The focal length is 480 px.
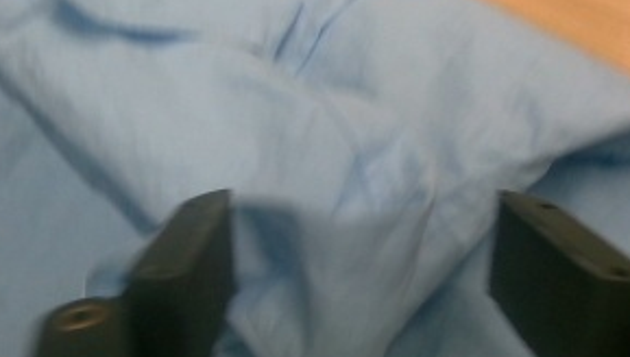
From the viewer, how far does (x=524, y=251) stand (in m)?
0.087

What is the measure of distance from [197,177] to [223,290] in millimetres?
78

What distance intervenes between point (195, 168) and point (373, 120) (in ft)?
0.205

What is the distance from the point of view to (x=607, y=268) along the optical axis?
6.9 cm

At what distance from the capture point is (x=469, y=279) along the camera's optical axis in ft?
0.415

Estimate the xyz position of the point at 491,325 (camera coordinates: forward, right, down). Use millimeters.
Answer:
(117, 44, 37)

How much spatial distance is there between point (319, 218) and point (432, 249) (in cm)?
3.2

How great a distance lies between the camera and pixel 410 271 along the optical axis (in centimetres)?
12.2

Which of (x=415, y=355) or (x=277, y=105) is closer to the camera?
(x=415, y=355)

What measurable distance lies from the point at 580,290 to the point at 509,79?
106 mm

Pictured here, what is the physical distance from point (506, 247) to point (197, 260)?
6.0 cm

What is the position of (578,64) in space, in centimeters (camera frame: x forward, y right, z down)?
(15.6, 8.7, -3.8)

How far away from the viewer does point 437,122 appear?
15.9cm

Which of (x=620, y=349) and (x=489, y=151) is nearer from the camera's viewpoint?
(x=620, y=349)

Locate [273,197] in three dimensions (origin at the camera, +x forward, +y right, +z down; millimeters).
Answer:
(142, -12, 6)

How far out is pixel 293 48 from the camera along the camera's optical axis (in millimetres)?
193

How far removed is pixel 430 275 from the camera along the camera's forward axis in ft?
0.406

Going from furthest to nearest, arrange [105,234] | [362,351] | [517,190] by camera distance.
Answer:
[105,234] → [517,190] → [362,351]

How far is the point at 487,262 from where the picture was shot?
5.03 inches

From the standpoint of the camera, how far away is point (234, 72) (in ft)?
0.584

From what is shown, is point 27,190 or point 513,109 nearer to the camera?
point 513,109

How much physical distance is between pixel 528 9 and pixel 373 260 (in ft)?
0.435

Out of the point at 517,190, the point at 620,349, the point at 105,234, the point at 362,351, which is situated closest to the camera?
the point at 620,349
